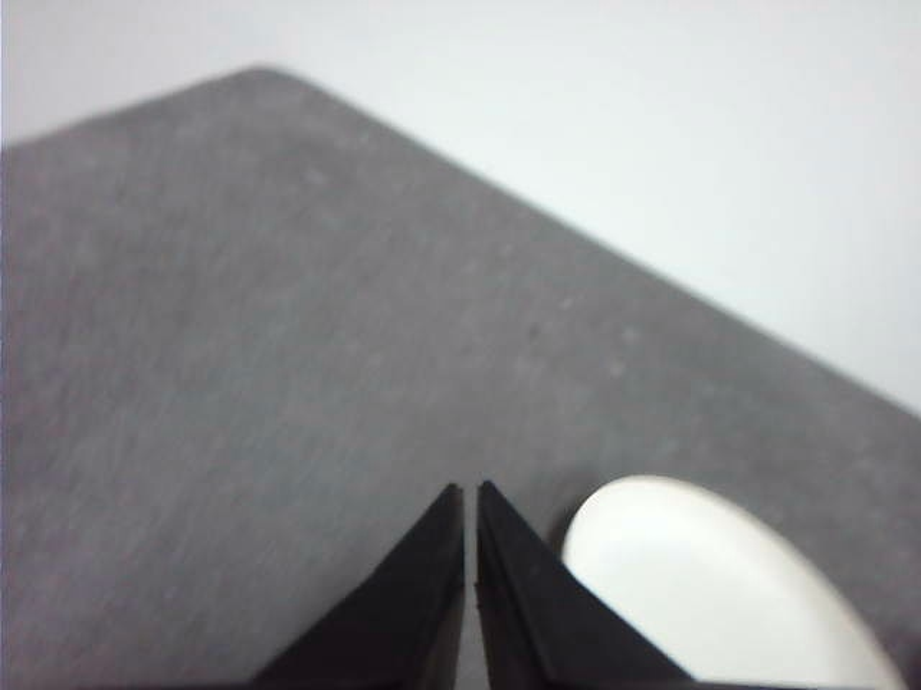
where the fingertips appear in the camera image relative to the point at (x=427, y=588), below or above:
Above.
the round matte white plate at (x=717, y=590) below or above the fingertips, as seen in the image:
Below.
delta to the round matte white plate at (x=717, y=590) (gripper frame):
13.7 centimeters right / 18.6 centimeters down / 19.2 centimeters forward.
